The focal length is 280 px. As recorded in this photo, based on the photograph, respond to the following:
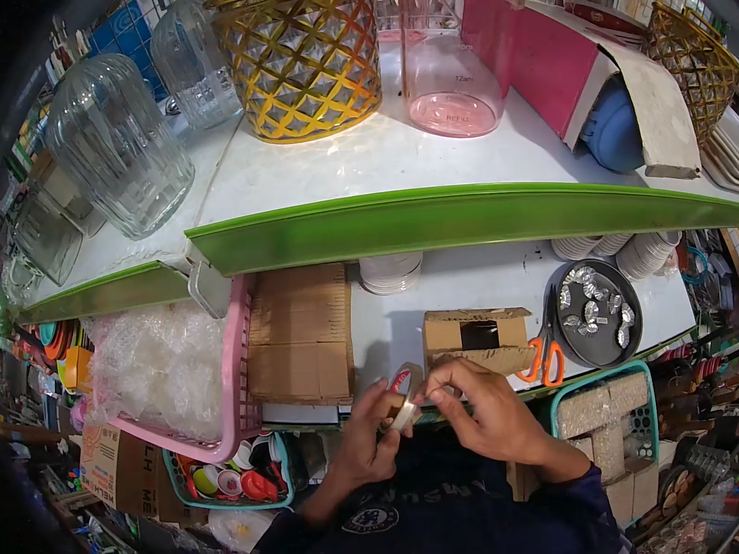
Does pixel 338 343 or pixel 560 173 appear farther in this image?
pixel 338 343

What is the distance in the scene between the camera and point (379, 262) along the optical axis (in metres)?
0.440

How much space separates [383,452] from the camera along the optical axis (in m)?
0.228

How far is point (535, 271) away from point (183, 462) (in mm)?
1107

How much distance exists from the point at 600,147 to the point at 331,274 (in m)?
0.388

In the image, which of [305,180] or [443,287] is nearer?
[305,180]

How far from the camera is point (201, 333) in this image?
0.425 meters

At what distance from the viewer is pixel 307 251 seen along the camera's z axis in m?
0.143

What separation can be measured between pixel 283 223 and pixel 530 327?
45.0 cm

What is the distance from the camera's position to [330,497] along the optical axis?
27.4 centimetres

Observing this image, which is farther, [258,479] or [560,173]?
[258,479]

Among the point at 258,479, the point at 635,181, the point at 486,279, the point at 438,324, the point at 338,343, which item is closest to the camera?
the point at 635,181

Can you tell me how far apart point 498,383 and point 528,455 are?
0.084 meters

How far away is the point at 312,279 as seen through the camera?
17.31 inches

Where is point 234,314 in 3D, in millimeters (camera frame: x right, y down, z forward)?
(-187, 52, 357)

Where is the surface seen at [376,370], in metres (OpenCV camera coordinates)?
(0.009, 0.149, 0.435)

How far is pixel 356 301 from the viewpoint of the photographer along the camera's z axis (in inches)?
19.50

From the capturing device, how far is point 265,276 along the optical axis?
1.489 ft

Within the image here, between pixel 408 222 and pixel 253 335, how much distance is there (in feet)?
1.215

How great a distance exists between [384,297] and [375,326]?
0.052 m

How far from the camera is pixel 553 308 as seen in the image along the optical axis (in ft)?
1.387

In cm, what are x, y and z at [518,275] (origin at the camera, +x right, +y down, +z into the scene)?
(27.3, -0.2, 46.8)

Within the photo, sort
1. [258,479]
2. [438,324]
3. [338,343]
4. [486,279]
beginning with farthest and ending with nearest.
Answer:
[258,479] → [486,279] → [338,343] → [438,324]
